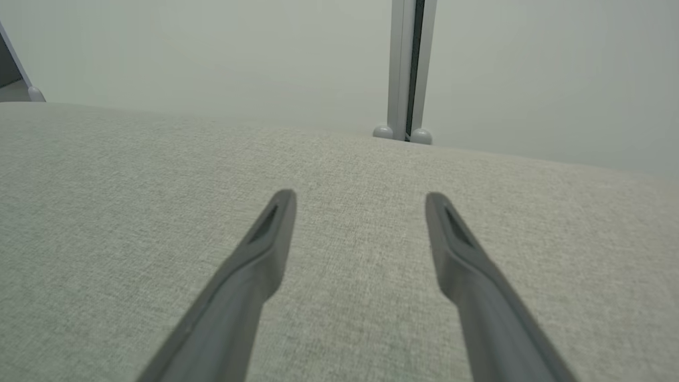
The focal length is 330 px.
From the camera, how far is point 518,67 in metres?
0.467

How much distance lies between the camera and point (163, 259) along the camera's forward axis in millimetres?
180

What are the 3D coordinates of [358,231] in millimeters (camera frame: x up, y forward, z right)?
(-23, 192, 11)

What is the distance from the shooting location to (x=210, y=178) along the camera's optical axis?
0.806ft

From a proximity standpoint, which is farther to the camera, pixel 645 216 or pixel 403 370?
pixel 645 216

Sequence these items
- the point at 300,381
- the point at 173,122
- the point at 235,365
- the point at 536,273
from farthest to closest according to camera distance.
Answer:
the point at 173,122
the point at 536,273
the point at 300,381
the point at 235,365

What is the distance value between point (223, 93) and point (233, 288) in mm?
679

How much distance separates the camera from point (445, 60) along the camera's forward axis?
19.62 inches

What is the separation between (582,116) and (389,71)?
12.25 inches

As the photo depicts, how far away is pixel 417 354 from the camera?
13.2cm

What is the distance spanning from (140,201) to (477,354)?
226mm

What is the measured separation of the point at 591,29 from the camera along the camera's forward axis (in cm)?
40.6

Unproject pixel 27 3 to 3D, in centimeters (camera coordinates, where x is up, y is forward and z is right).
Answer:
(41.5, 72.0, -69.0)

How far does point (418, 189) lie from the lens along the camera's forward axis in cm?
22.8

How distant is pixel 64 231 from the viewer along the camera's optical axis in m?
0.202

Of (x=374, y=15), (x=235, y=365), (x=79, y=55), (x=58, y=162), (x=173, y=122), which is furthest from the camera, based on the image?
(x=79, y=55)

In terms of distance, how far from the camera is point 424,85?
1.747ft

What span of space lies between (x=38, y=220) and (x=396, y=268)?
0.733 feet

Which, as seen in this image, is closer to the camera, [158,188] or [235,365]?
[235,365]

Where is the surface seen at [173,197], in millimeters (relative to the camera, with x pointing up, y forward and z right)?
(-4, 226, -111)

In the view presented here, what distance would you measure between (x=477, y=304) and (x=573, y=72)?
1.723ft

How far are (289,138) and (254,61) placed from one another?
14.59 inches

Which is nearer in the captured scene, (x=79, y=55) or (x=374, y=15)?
(x=374, y=15)
